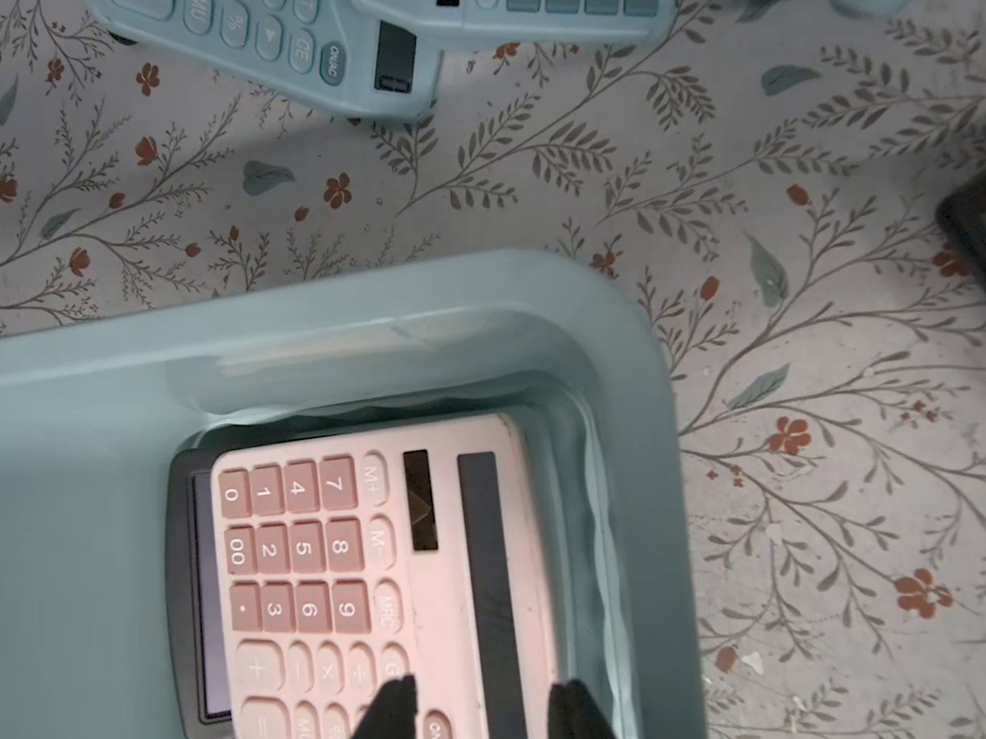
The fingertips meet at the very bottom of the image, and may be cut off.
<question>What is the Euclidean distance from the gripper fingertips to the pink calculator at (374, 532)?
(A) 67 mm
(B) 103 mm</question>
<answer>(B) 103 mm</answer>
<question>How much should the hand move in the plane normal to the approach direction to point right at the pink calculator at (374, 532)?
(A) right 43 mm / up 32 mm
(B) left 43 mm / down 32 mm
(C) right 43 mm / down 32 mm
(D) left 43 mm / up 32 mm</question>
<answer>(B) left 43 mm / down 32 mm</answer>
